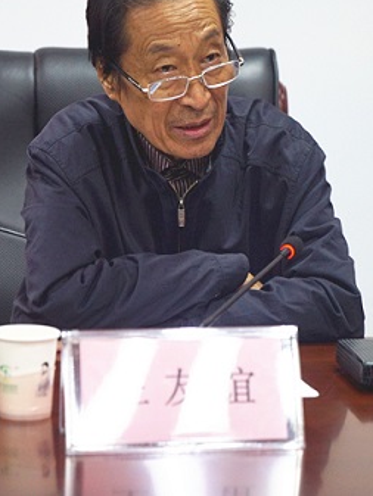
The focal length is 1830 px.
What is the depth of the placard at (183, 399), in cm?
171.8
